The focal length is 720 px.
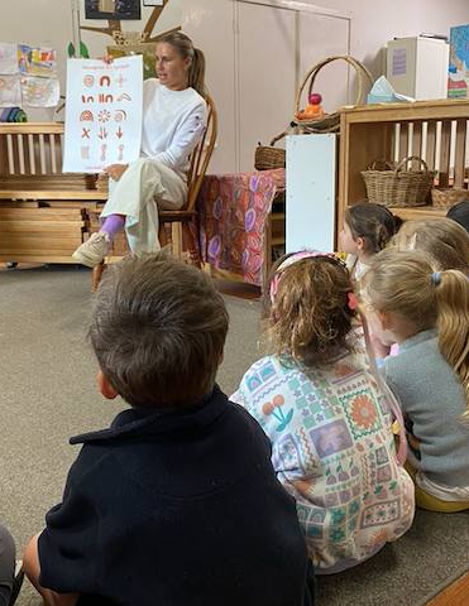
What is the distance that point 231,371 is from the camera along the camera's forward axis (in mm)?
2261

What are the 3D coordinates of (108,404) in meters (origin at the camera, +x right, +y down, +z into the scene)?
(-0.35, 0.28, 2.00)

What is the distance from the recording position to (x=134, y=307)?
81 cm

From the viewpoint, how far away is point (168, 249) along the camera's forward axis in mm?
950

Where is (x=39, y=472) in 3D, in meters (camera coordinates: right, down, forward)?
(-0.42, 0.37, 1.57)

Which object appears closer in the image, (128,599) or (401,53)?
(128,599)

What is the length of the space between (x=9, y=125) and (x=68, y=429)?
2.63m

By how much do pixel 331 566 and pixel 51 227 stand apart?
10.5 ft

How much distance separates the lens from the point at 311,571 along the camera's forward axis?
1035mm

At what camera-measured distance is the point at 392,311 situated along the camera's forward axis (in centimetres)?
137

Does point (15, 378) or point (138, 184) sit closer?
point (15, 378)

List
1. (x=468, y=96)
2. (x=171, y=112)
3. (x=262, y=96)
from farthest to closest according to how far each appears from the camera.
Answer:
(x=262, y=96) → (x=171, y=112) → (x=468, y=96)

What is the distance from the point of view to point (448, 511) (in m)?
1.40

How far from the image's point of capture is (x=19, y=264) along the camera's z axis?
438 centimetres

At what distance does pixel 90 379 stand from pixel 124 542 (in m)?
1.44

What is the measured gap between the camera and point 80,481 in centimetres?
84

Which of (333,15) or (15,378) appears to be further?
(333,15)

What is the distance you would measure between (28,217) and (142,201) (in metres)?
1.22

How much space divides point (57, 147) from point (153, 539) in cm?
397

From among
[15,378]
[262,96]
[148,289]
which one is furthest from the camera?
[262,96]

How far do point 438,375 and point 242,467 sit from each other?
616 mm

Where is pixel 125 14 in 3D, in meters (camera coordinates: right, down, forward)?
(-0.58, -1.55, 3.92)

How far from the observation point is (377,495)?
3.82ft
